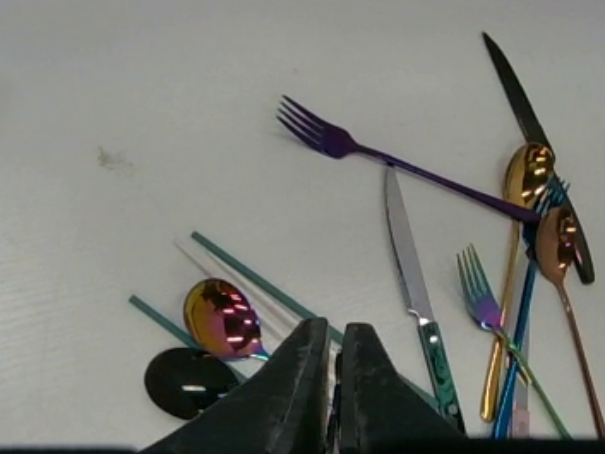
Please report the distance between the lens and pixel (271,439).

approximately 3.2 inches

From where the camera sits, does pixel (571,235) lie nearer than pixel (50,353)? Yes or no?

no

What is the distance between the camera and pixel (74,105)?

approximately 16.1 inches

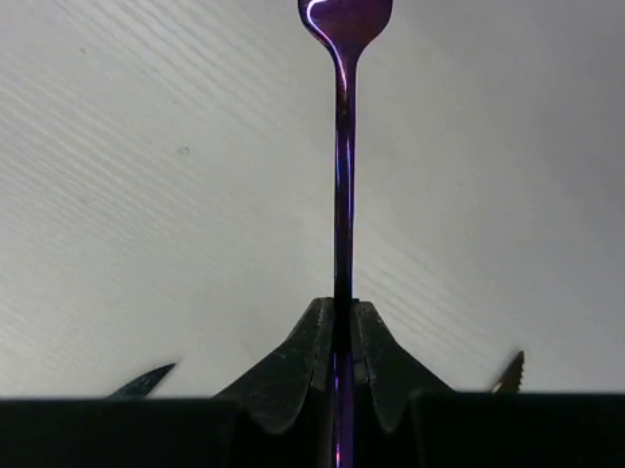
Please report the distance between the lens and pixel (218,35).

approximately 8.5 inches

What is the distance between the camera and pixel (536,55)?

approximately 9.0 inches

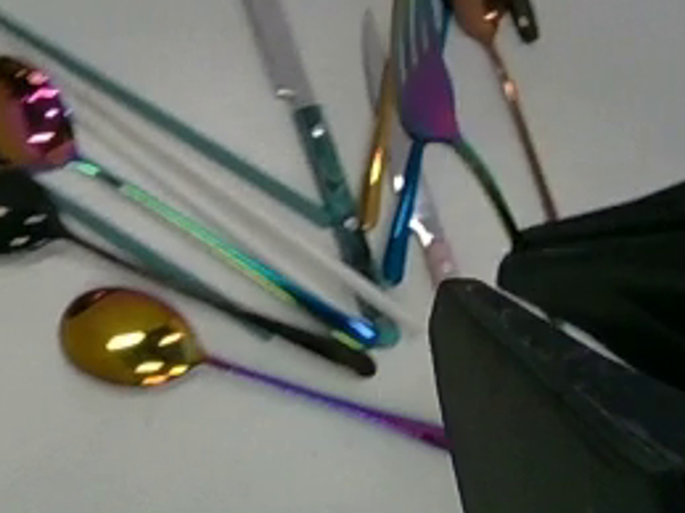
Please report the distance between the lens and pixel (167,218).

approximately 17.0 inches

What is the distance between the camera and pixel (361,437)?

approximately 18.2 inches

